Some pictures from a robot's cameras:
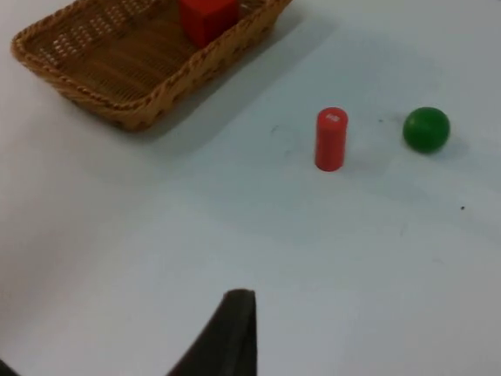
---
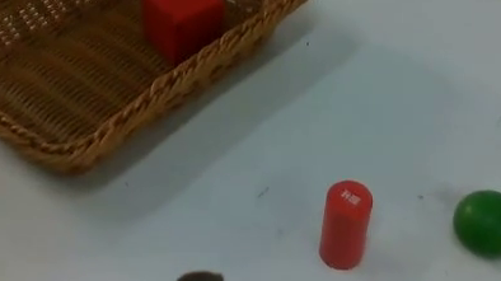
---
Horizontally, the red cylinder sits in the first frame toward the right.
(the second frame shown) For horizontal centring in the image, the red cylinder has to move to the left.
